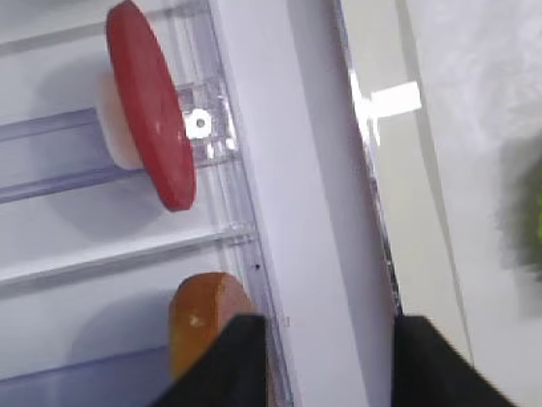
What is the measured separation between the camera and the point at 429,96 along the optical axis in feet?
0.998

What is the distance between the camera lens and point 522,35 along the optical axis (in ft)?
0.983

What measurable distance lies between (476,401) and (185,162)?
0.215 meters

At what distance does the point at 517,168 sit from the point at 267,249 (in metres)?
0.125

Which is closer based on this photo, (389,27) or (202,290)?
(202,290)

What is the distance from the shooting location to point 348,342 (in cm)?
31.2

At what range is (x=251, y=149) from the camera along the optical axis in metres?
0.313

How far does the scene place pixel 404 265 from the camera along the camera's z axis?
306mm

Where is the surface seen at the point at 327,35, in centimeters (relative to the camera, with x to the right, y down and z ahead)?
(2.7, -8.0, 30.9)

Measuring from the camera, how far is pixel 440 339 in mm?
102

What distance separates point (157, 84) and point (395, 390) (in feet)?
0.618

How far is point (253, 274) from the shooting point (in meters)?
0.313

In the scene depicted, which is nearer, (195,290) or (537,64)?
(195,290)

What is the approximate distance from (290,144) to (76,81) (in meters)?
0.105

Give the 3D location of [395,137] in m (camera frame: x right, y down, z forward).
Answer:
(0.059, -0.031, 0.304)

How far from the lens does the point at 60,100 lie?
32.0 centimetres

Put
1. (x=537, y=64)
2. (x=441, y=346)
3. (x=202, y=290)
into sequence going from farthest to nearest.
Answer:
(x=537, y=64), (x=202, y=290), (x=441, y=346)

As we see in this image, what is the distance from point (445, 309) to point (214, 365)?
0.231 metres

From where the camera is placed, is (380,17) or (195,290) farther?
(380,17)

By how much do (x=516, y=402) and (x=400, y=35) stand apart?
184 mm

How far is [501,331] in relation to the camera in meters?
0.304

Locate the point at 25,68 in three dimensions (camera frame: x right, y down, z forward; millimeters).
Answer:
(-114, -63, 320)

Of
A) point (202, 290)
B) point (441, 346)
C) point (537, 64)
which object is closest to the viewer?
point (441, 346)
